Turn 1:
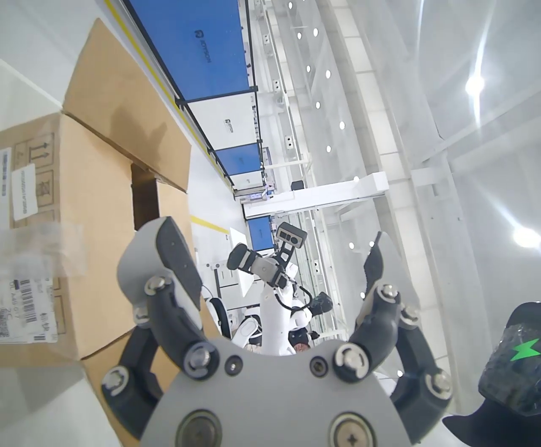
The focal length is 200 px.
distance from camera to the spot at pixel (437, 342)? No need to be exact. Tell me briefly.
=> Maybe 4.6 m.
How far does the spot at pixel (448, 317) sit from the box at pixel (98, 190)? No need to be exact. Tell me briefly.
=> Estimated: 6.5 m.
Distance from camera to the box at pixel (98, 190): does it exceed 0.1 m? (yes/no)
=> yes
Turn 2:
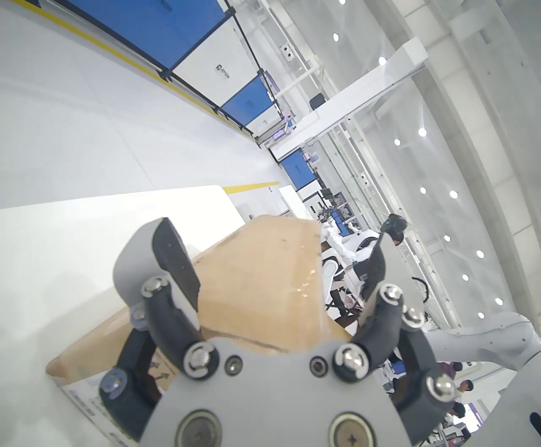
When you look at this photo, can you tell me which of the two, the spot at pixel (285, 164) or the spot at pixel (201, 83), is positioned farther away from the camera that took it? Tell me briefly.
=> The spot at pixel (285, 164) is more distant.
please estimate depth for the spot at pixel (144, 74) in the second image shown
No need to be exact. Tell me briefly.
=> 2.0 m from the camera.
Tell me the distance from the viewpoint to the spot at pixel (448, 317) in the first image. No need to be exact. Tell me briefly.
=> I'd say 4.5 m.
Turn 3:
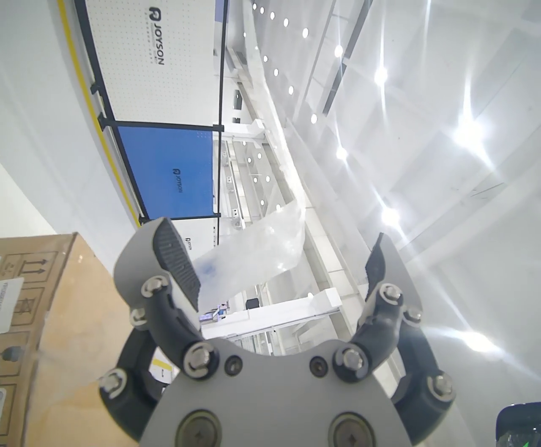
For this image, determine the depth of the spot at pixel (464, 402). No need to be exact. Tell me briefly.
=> About 3.3 m from the camera.
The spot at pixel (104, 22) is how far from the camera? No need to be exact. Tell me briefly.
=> I'd say 1.3 m.
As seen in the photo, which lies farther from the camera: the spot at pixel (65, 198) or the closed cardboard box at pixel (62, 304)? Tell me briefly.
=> The spot at pixel (65, 198).
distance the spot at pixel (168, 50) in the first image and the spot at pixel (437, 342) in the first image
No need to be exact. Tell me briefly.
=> It's about 7.3 m.
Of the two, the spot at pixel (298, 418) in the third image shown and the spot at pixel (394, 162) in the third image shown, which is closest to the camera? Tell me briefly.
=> The spot at pixel (298, 418) in the third image shown is closer.
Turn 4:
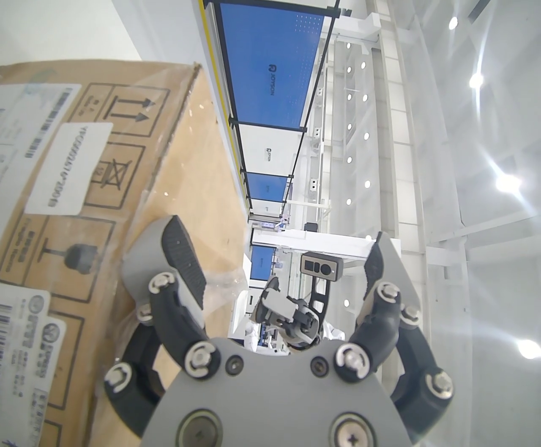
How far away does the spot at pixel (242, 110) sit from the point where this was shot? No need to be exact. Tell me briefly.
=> Close to 2.6 m.
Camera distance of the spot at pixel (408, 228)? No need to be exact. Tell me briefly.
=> 4.7 m, roughly.
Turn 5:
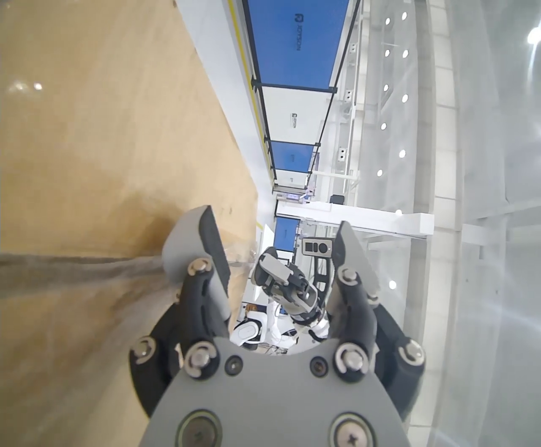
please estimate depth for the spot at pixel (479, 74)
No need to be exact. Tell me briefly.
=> Depth: 3.7 m.
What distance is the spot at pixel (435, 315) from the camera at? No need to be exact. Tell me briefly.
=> Approximately 4.2 m.
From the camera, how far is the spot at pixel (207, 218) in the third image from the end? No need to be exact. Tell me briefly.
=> Somewhere near 3.1 m.
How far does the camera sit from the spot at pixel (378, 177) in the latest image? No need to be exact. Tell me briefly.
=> The camera is 6.0 m from the spot at pixel (378, 177) in the latest image.
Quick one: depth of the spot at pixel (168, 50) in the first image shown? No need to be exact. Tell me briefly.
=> Maybe 2.0 m.
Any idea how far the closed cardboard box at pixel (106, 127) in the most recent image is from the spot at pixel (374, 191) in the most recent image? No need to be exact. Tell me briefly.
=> The distance is about 6.7 m.
